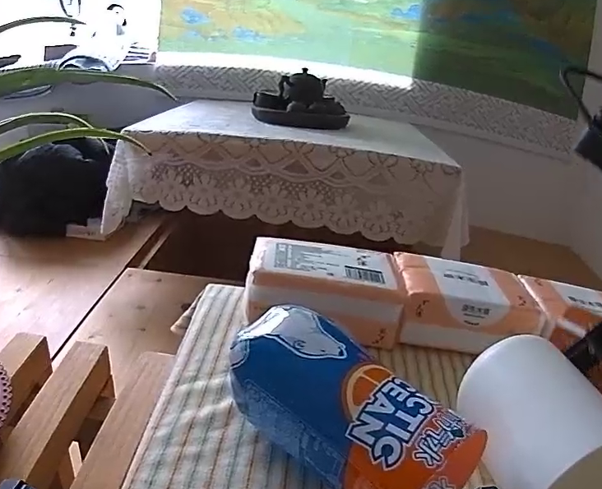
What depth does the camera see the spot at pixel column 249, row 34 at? Maybe 157.7 centimetres.
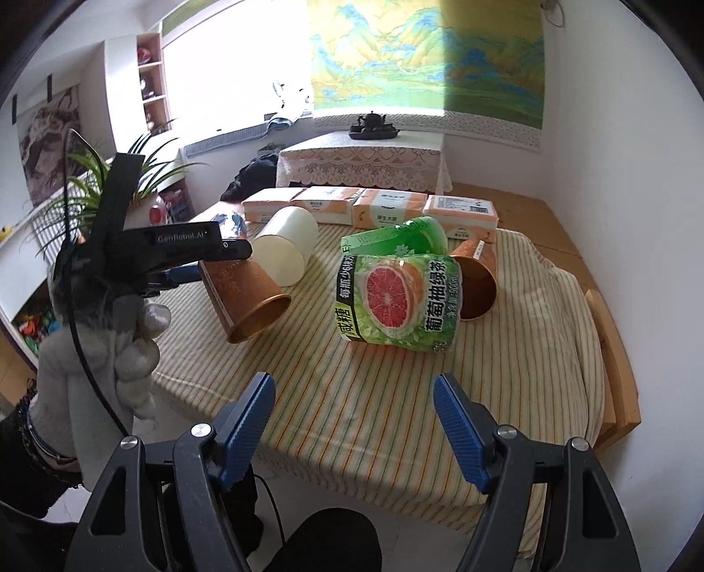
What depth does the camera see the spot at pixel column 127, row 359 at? Maybe 11.1 centimetres.
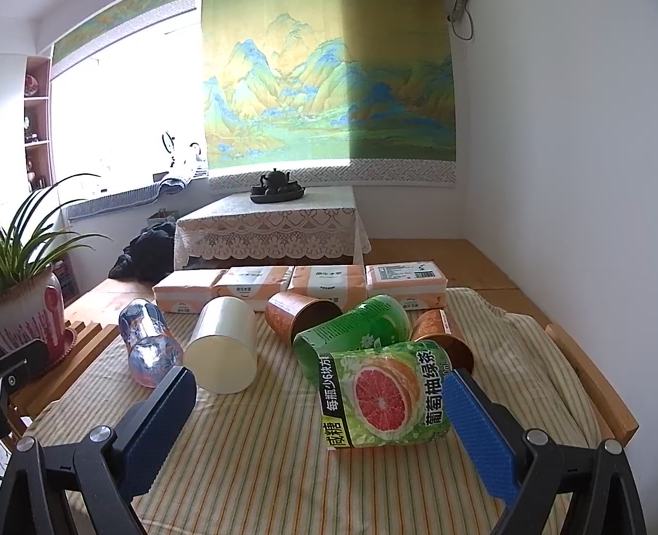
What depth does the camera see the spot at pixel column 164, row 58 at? Maybe 171.0 centimetres.
